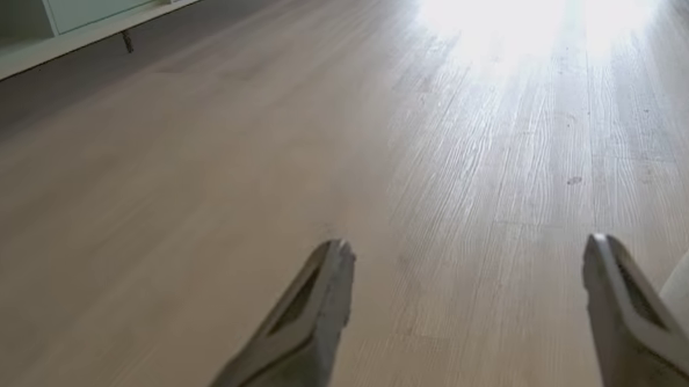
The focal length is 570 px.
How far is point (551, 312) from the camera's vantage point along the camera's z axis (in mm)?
775

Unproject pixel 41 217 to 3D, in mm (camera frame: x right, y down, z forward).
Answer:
(-524, 39, 1140)

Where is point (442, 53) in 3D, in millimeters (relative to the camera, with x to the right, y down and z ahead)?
(300, -429, 1725)

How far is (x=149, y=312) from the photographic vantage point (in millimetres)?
886

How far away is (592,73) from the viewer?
149.3 cm

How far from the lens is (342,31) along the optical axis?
1987 mm

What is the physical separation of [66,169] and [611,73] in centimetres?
133.3

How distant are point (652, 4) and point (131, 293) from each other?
210.3cm

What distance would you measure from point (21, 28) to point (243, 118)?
54.2cm

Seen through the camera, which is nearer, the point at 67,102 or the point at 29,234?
the point at 29,234

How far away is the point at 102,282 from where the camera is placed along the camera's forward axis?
95.7 cm

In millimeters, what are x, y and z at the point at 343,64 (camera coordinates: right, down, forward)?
(2, -381, 1709)

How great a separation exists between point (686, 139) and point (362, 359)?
870 mm

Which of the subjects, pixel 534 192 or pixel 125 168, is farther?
pixel 125 168

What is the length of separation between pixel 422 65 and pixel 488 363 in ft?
3.602

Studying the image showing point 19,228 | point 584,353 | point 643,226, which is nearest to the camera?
point 584,353

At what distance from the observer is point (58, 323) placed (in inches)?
35.17

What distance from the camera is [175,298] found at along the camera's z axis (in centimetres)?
90.5

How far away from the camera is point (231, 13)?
228.4 cm

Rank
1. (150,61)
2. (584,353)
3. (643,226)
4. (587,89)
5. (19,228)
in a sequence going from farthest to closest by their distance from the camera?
(150,61) → (587,89) → (19,228) → (643,226) → (584,353)

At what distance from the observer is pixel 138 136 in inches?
55.05

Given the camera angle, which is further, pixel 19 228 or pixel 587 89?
pixel 587 89

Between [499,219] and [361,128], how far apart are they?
0.470 metres
